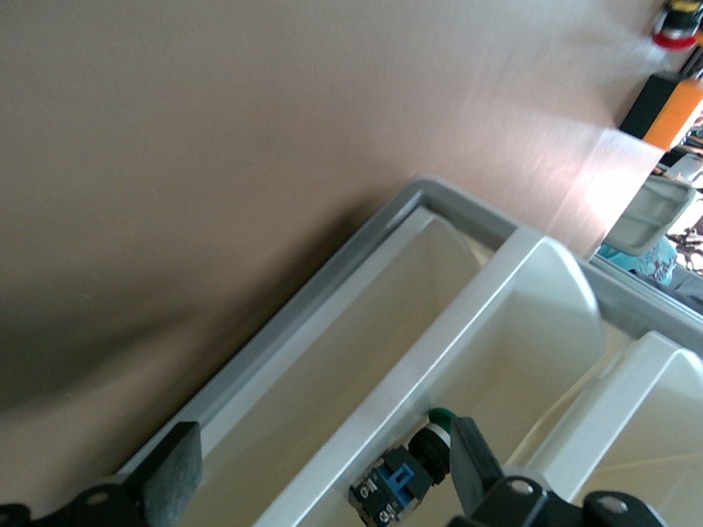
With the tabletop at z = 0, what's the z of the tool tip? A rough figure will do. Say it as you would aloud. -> Eight centimetres.
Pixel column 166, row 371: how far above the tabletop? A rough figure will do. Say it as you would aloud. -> Zero centimetres.
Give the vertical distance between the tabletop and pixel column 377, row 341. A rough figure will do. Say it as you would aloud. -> Five centimetres.
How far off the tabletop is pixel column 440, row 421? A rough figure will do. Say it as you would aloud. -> Ten centimetres.
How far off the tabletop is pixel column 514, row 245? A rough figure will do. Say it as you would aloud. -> Eight centimetres.
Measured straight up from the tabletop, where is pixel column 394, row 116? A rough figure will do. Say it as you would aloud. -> Zero centimetres.
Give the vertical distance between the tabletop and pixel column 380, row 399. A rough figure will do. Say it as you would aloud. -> Eight centimetres.
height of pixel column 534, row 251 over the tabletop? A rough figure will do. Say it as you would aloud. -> Nine centimetres.
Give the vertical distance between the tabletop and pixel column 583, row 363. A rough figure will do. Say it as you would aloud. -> Fourteen centimetres.
